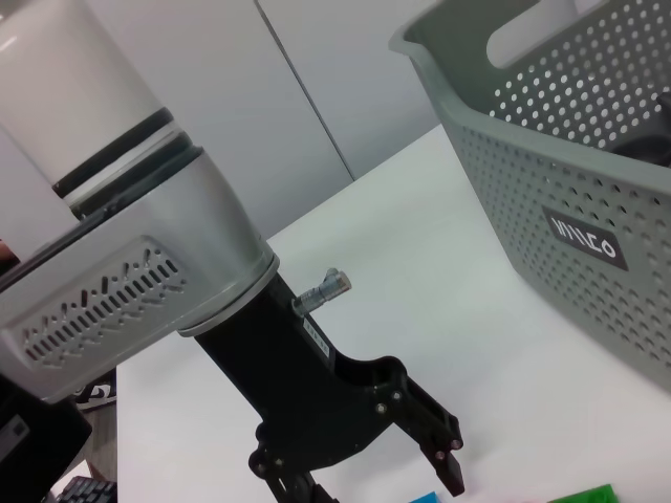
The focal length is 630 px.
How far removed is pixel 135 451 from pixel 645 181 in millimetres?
455

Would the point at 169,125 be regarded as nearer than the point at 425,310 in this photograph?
Yes

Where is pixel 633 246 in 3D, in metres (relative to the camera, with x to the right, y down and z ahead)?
(0.124, -0.004, 0.273)

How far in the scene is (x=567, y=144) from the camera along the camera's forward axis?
0.271m

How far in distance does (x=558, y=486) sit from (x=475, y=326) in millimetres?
143

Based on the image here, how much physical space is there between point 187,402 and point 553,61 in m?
0.405

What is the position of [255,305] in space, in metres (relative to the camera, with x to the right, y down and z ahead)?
(-0.036, 0.021, 0.260)

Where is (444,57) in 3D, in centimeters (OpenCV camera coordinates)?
(7.1, -13.8, 44.3)

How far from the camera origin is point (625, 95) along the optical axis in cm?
49.6

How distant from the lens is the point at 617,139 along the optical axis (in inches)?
20.06

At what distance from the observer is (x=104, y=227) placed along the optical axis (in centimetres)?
22.9

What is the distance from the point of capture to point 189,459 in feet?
1.607

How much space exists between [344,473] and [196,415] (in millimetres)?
179

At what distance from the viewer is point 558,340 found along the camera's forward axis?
404 mm

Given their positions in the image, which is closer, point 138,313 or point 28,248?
point 138,313

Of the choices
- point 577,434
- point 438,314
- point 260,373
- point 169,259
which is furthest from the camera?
point 438,314

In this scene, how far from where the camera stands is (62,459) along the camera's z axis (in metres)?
0.792

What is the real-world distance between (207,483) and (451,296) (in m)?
0.226

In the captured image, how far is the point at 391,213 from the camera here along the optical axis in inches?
25.42

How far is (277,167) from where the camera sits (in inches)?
30.32

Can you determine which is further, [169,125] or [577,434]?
[577,434]

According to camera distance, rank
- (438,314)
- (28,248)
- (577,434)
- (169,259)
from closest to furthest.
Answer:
(169,259), (577,434), (438,314), (28,248)

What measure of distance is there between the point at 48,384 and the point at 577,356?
29.0 centimetres
